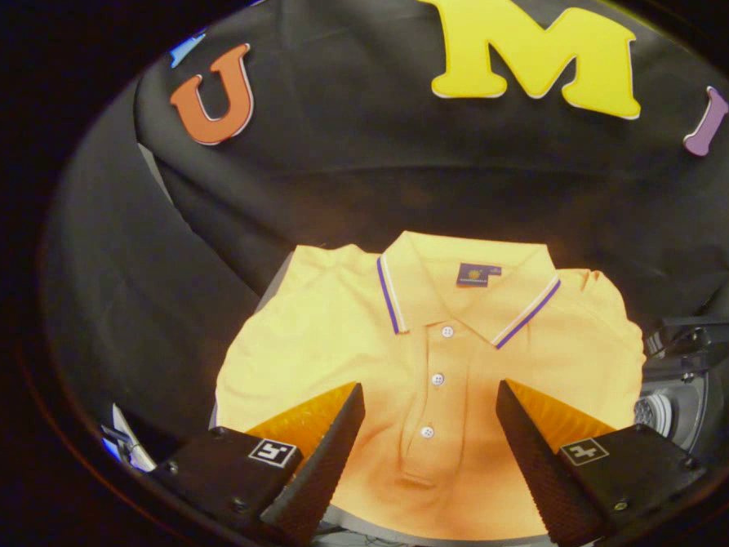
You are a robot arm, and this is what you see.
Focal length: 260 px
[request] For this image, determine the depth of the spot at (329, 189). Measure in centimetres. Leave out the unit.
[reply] 58.2
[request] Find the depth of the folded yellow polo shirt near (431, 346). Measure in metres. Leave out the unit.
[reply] 0.172
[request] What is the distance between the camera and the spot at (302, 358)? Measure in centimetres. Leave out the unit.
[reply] 19.5
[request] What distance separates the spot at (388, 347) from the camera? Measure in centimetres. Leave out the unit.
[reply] 18.2
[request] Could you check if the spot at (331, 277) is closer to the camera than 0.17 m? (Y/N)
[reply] N
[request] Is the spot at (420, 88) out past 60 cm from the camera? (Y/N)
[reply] N
